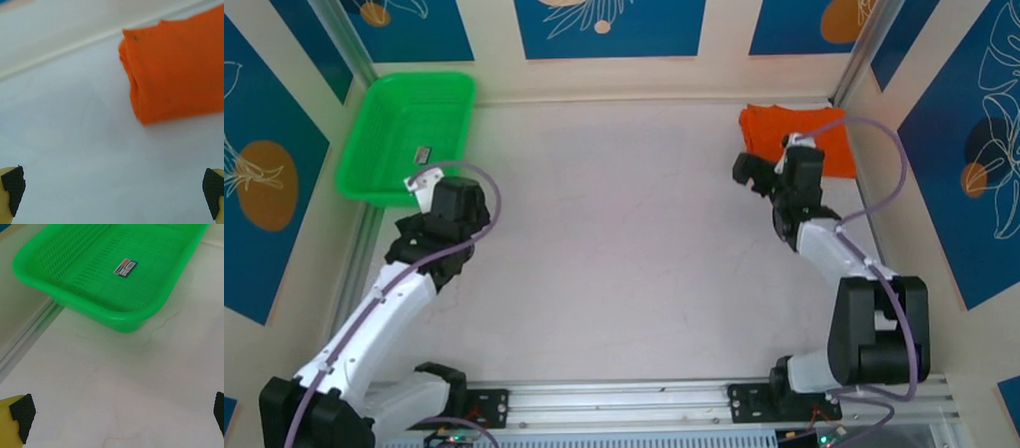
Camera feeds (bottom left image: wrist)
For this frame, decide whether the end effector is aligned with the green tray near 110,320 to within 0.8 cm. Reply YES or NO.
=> NO
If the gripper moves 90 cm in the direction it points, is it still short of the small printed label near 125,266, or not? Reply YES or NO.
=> NO
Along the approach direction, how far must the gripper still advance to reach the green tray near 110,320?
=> That'd be 15.4 cm.
